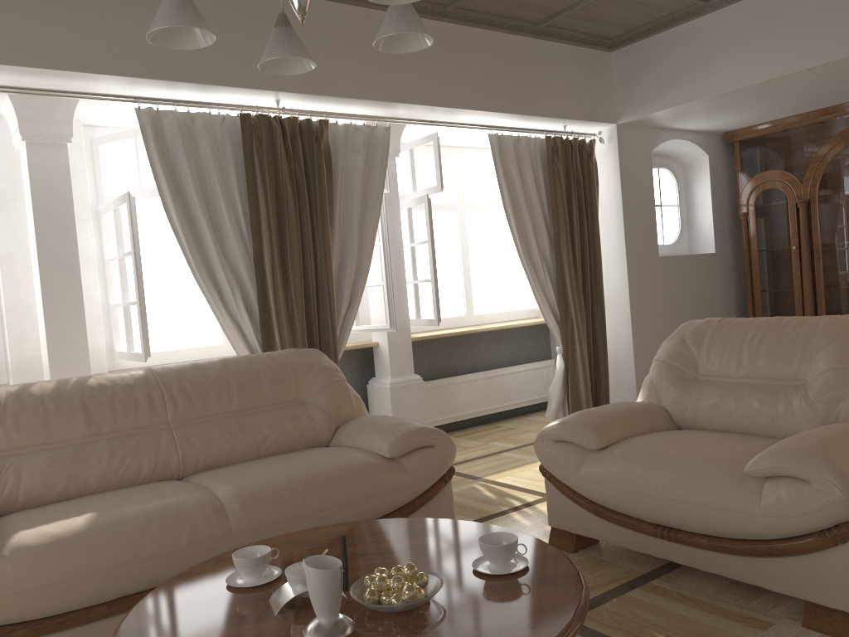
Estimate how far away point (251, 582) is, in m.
2.00
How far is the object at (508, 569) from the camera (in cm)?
194.1
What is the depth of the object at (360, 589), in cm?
177.9
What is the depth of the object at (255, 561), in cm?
200.5
